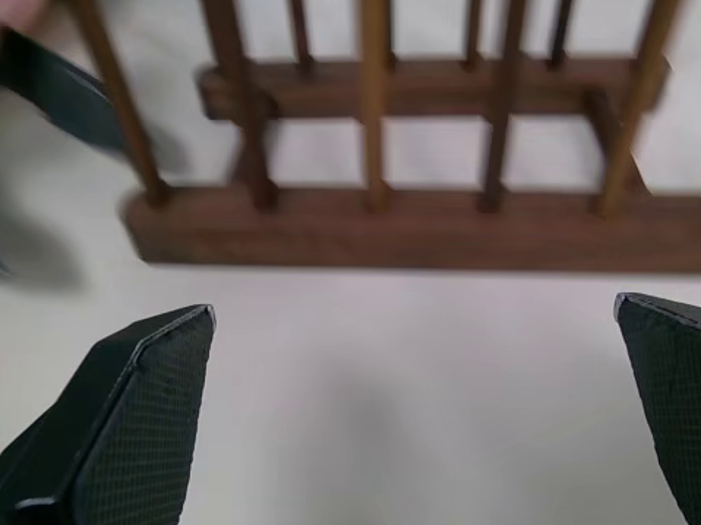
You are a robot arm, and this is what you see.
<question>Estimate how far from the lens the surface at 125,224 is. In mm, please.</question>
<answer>Looks like 202 mm.</answer>
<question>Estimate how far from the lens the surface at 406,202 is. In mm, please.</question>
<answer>Looks like 197 mm.</answer>
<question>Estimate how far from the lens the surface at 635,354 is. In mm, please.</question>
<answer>Looks like 95 mm.</answer>
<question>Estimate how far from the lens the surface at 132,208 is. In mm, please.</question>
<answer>Looks like 203 mm.</answer>
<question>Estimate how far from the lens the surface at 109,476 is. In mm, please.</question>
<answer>Looks like 62 mm.</answer>
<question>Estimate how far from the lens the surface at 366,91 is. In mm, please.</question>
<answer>Looks like 169 mm.</answer>
